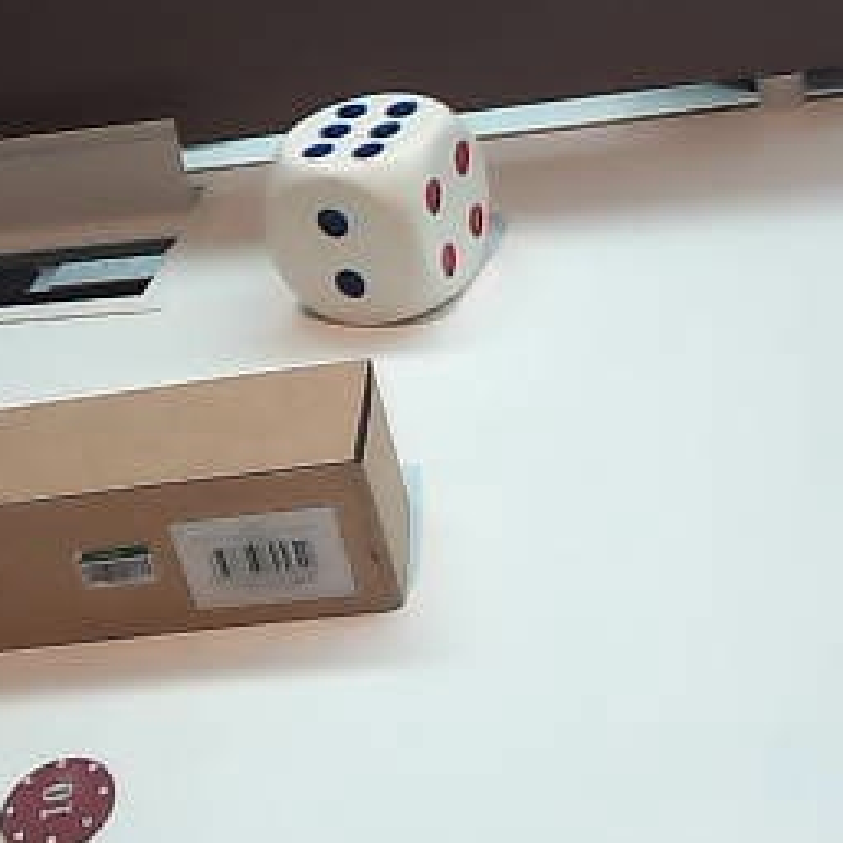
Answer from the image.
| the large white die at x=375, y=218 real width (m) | 0.103 |
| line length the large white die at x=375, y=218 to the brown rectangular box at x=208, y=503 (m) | 0.191 |
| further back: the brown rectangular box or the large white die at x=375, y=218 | large white die |
